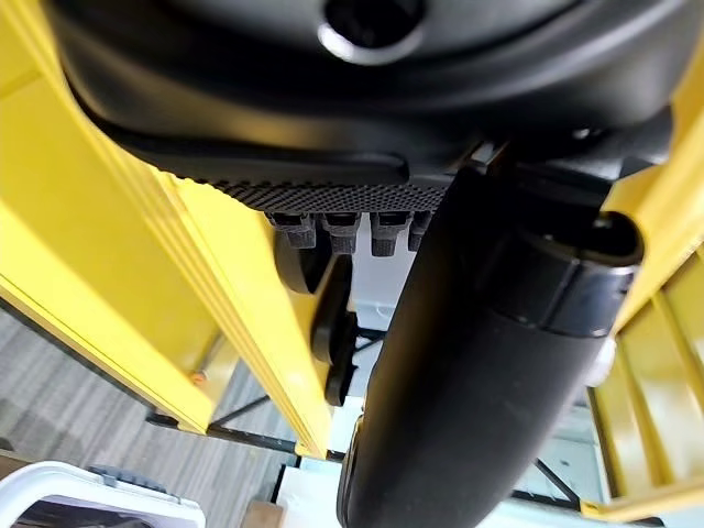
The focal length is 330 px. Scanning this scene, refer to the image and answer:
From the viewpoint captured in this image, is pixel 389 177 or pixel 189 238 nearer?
pixel 389 177

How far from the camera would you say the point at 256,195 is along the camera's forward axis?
0.083m

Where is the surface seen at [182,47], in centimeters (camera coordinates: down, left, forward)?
(-3.0, 2.4, 4.4)

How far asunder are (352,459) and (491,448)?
0.037 m

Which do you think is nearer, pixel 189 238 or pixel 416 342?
pixel 416 342

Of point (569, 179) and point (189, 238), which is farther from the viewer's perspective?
point (189, 238)

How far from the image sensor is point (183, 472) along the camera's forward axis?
3.602ft

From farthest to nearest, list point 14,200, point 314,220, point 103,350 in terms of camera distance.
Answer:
1. point 103,350
2. point 14,200
3. point 314,220

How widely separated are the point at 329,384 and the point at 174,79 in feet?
2.748

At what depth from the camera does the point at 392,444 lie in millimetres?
67

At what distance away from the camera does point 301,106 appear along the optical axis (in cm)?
4.9

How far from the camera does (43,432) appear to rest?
68.8 cm

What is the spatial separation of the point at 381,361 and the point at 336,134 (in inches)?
1.74

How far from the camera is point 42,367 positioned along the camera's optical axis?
2.268 feet

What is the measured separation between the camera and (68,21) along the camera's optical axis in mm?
42

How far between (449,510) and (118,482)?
0.474 meters

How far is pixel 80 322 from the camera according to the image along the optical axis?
55.6 cm

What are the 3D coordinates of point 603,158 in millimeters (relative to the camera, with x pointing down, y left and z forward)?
(-18, -36, 51)

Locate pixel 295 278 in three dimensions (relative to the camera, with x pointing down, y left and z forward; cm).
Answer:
(0.1, 10.5, 47.9)

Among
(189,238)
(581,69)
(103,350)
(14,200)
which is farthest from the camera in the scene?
(103,350)

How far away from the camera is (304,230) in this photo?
13.9 centimetres
